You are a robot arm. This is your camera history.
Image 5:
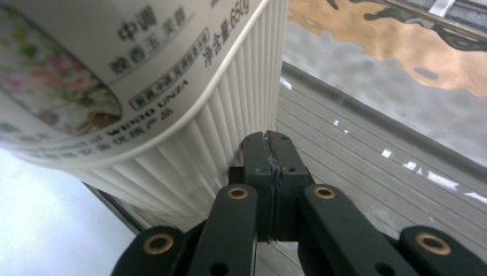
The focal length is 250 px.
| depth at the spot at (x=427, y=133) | 6.6 inches |
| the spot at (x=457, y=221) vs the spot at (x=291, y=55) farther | The spot at (x=291, y=55) |
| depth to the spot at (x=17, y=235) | 6.2 inches |
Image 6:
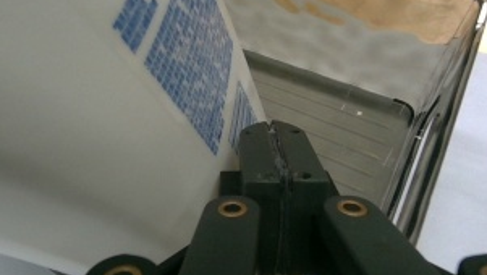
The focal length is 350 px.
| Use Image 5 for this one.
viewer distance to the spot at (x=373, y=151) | 6.6 inches |
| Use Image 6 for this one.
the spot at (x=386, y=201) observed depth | 6.6 inches |
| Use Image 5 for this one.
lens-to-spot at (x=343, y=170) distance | 6.4 inches |
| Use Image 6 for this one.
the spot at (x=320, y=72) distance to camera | 8.2 inches |
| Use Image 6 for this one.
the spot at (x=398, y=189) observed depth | 5.7 inches |
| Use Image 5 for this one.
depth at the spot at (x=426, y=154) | 6.5 inches |
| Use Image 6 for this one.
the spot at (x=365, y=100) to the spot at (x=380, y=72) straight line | 0.8 inches |
